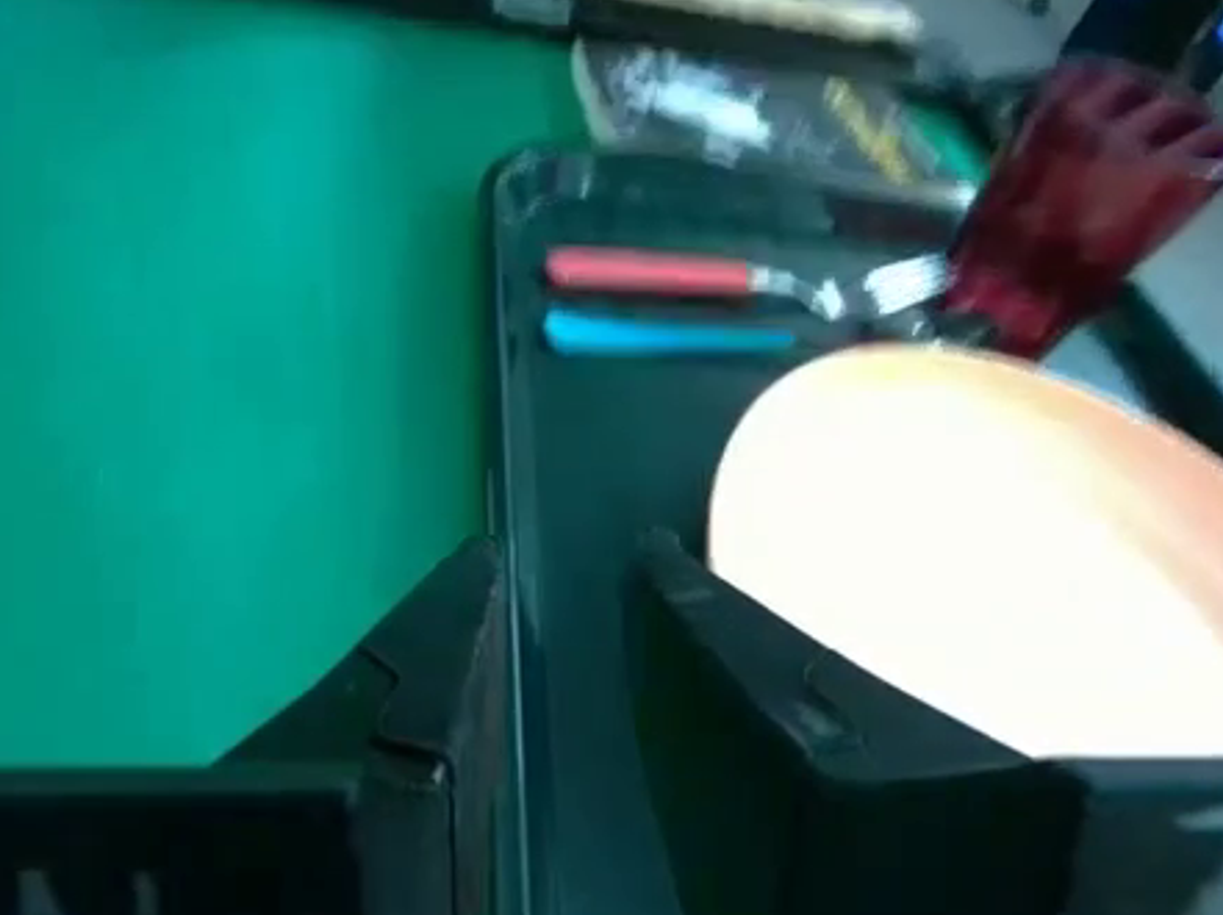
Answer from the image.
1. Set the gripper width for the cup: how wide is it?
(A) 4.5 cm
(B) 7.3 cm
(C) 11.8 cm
B
